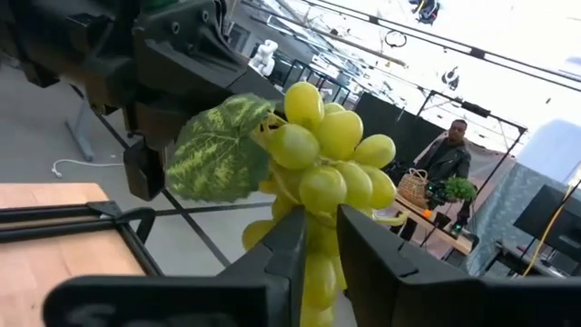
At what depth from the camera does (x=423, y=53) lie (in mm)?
3996

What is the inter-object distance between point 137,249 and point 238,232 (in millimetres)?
1870

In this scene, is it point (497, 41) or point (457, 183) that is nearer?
point (457, 183)

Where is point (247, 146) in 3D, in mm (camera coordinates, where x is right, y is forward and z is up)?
(-18, 116, 7)

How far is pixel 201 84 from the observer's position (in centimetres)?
13.1

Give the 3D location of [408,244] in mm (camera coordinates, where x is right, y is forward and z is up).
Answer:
(28, 71, -19)

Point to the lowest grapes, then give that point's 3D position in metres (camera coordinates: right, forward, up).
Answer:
(320, 259), at (0.011, 0.112, -0.036)

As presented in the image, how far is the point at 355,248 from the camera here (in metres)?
0.082

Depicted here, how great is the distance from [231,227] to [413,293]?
251.3 cm

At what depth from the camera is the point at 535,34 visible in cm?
323.8

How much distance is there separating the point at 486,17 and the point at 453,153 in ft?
6.293

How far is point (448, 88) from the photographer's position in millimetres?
3861

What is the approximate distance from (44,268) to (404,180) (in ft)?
8.427

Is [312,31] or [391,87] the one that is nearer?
[391,87]

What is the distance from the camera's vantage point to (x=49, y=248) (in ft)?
1.726

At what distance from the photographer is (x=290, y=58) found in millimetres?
5059

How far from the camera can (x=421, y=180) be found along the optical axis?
2.554m
